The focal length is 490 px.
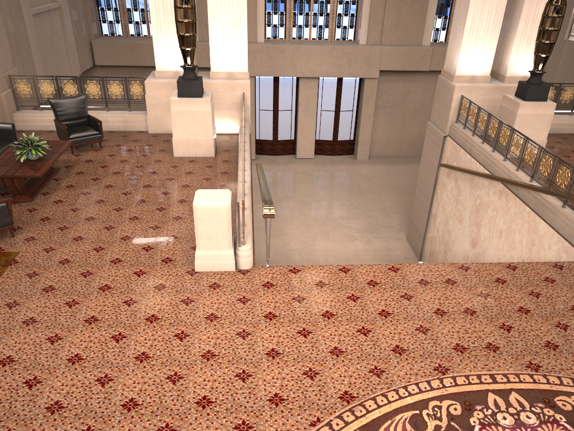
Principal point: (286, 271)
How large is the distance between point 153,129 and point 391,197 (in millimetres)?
7699

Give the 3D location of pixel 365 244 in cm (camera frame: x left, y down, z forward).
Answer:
(-195, -67, 1220)

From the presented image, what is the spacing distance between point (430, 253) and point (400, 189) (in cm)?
469

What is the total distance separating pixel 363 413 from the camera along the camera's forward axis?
3.83 meters

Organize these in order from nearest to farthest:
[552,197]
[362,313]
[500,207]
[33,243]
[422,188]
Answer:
1. [362,313]
2. [33,243]
3. [552,197]
4. [500,207]
5. [422,188]

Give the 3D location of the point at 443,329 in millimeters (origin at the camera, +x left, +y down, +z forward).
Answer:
(-1496, 544, 4731)

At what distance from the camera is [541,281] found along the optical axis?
549 cm

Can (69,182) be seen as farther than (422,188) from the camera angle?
No

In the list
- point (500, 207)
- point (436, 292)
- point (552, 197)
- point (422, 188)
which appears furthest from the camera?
point (422, 188)

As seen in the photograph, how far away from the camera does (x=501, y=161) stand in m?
8.04

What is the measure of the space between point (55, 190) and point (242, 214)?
139 inches

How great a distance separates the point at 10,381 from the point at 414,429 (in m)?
3.23

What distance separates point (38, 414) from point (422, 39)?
15737 mm

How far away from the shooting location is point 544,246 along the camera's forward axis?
6.79 meters

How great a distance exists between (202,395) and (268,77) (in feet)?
46.2

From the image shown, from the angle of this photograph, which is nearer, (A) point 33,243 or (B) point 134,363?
(B) point 134,363

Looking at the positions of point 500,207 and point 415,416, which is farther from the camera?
point 500,207

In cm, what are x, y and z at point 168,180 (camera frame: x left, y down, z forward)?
(183, -142, 763)

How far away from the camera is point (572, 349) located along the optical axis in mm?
4533

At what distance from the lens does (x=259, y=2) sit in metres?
14.7

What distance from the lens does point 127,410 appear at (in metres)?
3.79

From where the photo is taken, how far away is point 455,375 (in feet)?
13.8

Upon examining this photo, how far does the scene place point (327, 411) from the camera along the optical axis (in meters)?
3.84
